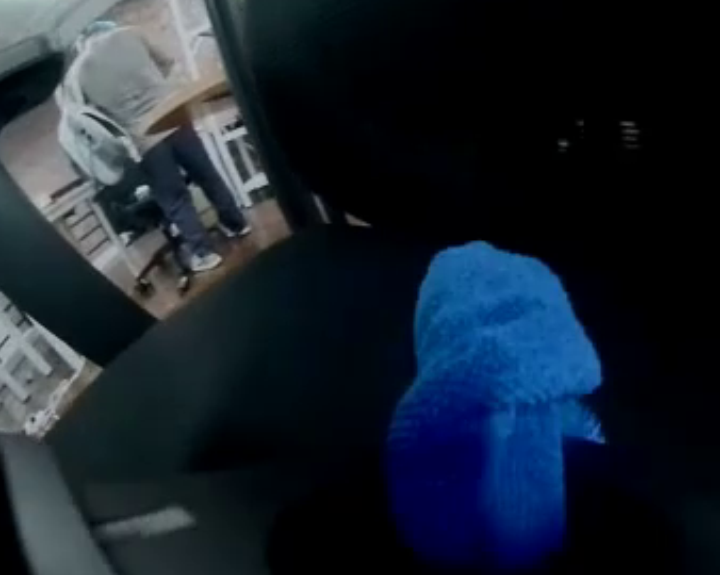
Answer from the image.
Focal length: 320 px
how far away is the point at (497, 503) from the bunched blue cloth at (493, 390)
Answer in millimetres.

26

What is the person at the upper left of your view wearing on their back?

A light-coloured backpack

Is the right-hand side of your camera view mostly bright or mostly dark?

Mostly dark

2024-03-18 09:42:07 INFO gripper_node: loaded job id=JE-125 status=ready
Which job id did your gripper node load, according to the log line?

JE-125

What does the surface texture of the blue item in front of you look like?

Fuzzy, like terry cloth

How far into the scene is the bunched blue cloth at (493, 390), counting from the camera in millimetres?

63

